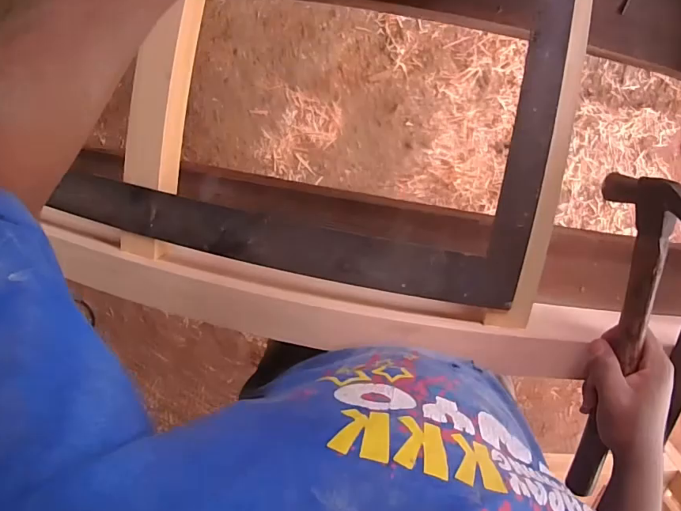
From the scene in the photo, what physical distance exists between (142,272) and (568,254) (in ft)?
1.481

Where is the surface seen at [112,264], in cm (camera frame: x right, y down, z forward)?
(-23.6, 1.8, 46.6)

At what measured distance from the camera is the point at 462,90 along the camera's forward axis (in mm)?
1252

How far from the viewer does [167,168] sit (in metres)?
0.457

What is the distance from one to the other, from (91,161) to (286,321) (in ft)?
1.078

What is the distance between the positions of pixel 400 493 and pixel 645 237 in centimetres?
29.5

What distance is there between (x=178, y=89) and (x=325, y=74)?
0.889 m

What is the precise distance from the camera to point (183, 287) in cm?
45.4

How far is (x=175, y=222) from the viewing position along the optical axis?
0.448 metres

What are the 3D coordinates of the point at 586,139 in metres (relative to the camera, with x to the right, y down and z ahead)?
(0.690, -0.309, 1.212)

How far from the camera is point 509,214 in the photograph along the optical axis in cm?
41.1

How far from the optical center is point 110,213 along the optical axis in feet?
1.515

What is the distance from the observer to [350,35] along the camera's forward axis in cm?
122.7

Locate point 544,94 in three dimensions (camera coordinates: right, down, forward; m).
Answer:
(0.174, -0.135, 0.373)

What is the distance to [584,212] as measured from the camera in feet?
4.174

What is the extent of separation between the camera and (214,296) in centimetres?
45.1
